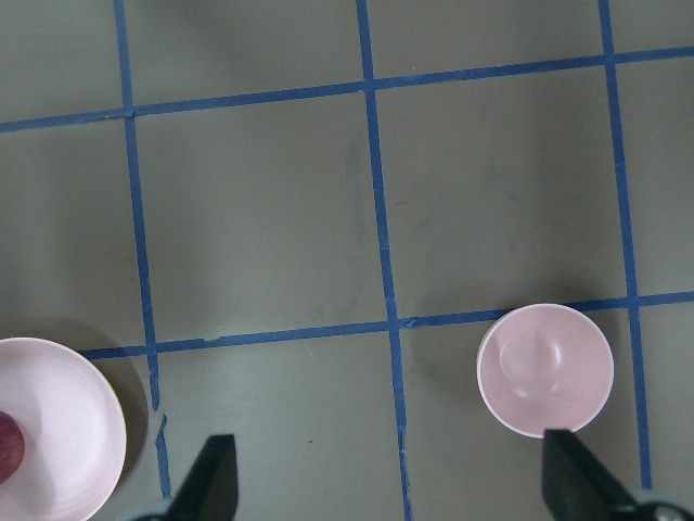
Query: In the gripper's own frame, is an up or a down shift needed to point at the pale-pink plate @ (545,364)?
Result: Down
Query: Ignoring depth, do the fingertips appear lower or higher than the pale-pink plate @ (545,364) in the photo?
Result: Lower
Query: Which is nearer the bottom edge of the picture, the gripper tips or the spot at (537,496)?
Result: The spot at (537,496)
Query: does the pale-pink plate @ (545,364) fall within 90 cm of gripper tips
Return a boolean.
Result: True
